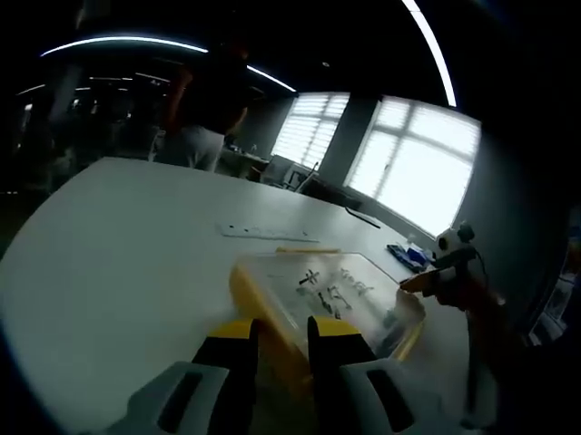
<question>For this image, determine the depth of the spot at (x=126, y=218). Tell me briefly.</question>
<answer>Somewhere near 27.2 centimetres.</answer>
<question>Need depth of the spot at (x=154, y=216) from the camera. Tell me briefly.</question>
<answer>That's 33.0 centimetres.</answer>
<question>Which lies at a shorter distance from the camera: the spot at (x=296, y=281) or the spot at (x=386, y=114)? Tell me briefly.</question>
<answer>Should be the spot at (x=296, y=281).</answer>
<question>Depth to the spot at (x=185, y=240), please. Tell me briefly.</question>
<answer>Around 31.1 centimetres.</answer>
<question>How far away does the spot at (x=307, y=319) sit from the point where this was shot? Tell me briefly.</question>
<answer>Depth: 12.3 centimetres.</answer>
